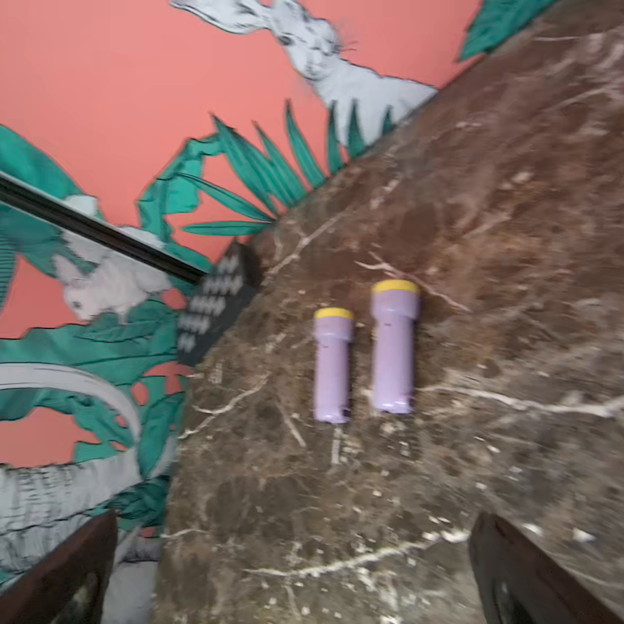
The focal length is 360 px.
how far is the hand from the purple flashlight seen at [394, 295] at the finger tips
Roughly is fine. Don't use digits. eleven inches
